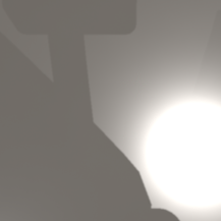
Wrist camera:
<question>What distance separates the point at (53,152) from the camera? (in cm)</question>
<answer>17.4 cm.</answer>
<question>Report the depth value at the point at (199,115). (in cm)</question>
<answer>16.4 cm.</answer>
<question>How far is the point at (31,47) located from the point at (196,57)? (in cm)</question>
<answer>8.5 cm.</answer>
